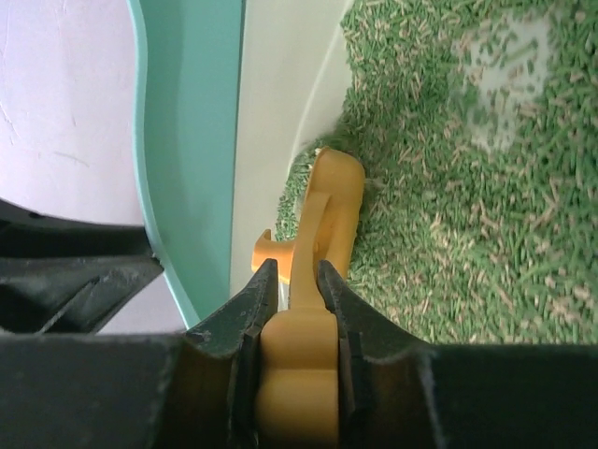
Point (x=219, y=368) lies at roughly 5.9 centimeters from the camera.
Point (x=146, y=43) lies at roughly 18.7 centimeters from the camera.
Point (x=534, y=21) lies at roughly 15.3 centimeters from the camera.
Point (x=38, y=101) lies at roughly 47.6 centimeters from the camera.
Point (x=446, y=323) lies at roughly 20.7 centimeters from the camera.
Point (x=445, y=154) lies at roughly 19.7 centimeters from the camera.
